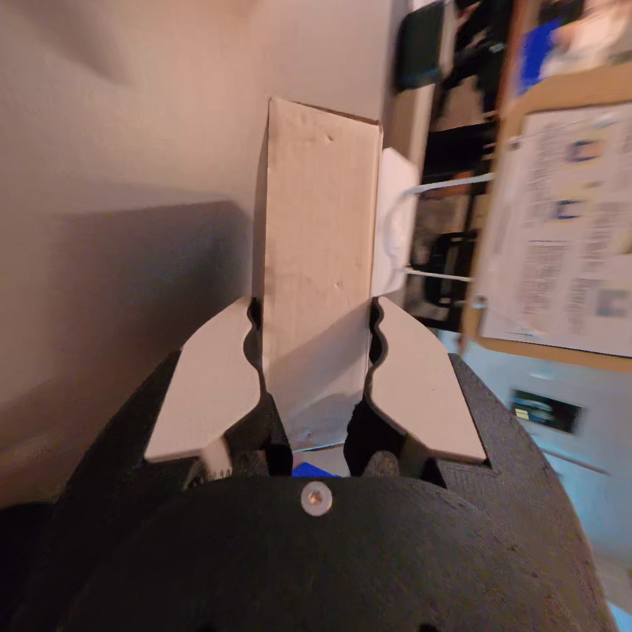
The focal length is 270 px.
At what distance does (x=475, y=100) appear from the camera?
3.341 metres

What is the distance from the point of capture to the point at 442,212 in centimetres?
333.0

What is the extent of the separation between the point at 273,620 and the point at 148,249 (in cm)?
19.0

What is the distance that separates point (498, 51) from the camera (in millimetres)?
1230

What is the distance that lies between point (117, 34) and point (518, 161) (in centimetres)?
40.8

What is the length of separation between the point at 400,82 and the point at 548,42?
160.9 centimetres

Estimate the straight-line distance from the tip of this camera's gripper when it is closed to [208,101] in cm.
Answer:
16.5

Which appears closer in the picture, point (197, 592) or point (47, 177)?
point (197, 592)

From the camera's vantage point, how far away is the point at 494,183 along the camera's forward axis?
0.343 meters

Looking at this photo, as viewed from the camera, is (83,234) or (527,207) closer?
(83,234)

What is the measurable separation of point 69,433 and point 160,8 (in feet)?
0.835

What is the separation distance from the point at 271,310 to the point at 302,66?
26.2 centimetres

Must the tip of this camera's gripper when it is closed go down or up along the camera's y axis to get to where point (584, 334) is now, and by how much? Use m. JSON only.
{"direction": "down", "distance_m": 0.033}

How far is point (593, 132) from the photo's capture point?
0.303m

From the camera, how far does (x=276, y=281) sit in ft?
0.369

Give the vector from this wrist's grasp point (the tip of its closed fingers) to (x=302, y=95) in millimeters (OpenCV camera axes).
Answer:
(-12, -201, 106)

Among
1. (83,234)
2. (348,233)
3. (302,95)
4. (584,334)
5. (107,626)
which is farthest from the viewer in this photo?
(584,334)

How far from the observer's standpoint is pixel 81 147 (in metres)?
0.139

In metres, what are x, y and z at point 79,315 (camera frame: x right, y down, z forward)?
(-0.135, 0.000, 0.151)

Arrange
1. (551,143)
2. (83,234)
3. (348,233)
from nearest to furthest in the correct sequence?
(348,233), (83,234), (551,143)

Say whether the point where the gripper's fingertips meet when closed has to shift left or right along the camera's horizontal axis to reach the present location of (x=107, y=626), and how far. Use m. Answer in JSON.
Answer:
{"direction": "left", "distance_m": 0.028}

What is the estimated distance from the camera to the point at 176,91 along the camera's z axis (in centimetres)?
16.9

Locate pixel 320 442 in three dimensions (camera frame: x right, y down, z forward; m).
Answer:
(0.002, 0.065, 0.135)

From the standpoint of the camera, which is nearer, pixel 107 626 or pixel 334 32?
pixel 107 626

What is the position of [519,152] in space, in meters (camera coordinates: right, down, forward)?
(0.253, -0.203, 0.329)

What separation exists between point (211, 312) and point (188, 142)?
121 millimetres

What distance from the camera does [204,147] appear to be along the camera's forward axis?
0.189 m
